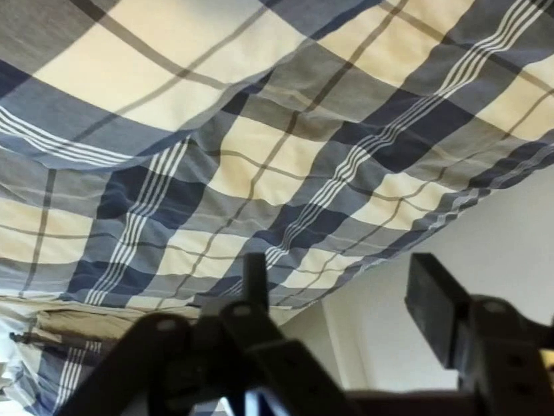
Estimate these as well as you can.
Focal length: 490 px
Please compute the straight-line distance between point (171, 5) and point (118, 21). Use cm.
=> roughly 3.7 cm
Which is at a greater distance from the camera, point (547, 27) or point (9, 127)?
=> point (547, 27)
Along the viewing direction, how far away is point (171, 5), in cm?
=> roughly 33.0 cm
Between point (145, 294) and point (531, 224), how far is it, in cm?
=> roughly 89.4 cm
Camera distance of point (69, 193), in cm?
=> roughly 73.2 cm
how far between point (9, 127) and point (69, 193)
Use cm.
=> roughly 34.0 cm
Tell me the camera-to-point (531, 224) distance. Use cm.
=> roughly 113.3 cm
